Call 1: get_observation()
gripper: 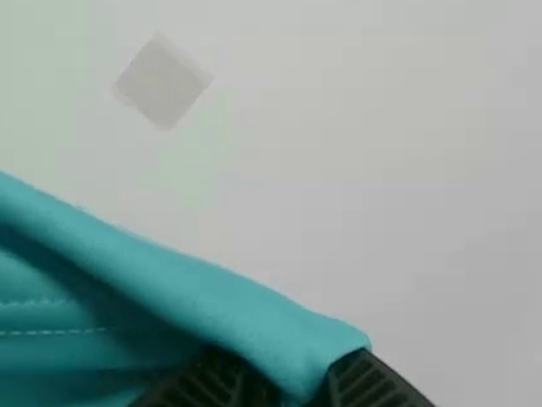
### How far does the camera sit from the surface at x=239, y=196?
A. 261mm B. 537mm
B

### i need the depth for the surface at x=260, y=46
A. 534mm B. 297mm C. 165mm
A

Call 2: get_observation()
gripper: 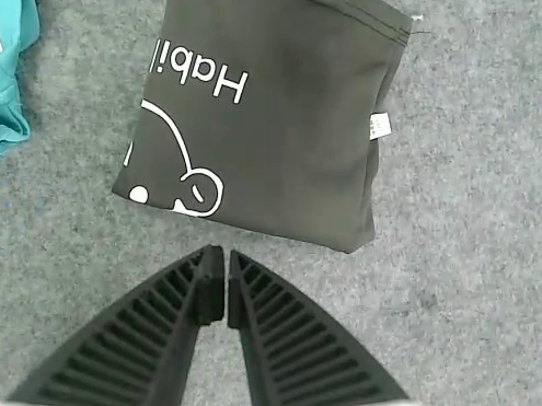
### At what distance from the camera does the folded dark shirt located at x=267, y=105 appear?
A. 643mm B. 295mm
B

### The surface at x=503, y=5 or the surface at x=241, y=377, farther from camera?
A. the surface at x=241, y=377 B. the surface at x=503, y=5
B

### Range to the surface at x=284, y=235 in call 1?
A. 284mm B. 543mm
B

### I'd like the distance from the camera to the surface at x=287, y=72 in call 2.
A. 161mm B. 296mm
B

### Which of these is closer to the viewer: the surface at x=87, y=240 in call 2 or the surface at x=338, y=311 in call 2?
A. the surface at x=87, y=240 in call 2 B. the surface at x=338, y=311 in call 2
A

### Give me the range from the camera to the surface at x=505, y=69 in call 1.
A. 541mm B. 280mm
A

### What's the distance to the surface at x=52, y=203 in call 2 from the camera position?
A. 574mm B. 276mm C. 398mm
B

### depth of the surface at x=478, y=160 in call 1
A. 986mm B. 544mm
B

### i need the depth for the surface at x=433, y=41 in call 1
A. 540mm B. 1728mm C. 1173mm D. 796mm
A

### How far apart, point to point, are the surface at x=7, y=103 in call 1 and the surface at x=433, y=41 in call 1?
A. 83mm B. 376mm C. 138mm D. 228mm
B

